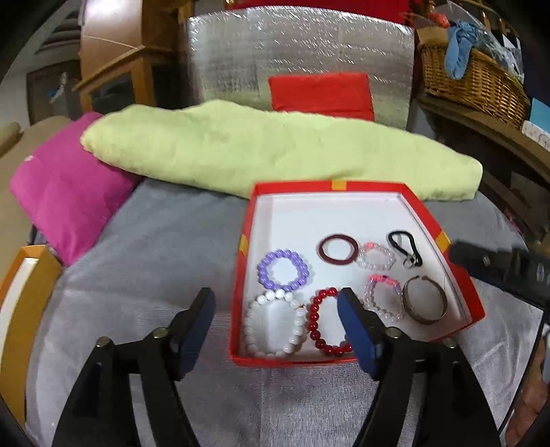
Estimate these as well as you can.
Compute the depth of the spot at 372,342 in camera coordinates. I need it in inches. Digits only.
2.6
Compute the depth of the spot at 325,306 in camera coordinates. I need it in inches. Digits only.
7.6
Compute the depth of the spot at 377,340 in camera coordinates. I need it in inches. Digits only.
2.6
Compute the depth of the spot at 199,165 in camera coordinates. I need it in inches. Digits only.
12.0
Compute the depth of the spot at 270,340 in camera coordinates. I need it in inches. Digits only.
6.7
